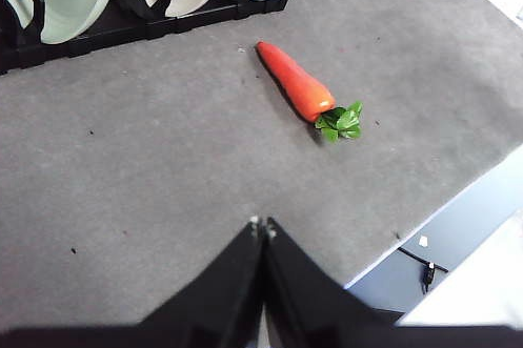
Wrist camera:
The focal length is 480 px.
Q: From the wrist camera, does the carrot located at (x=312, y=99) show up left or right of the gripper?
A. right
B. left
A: A.
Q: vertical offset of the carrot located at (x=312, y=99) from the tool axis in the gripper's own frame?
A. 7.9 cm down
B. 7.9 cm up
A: A.
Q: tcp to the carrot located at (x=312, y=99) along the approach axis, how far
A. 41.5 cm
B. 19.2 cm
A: A.
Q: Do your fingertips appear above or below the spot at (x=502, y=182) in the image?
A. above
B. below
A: B.
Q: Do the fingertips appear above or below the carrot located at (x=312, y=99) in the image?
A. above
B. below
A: B.
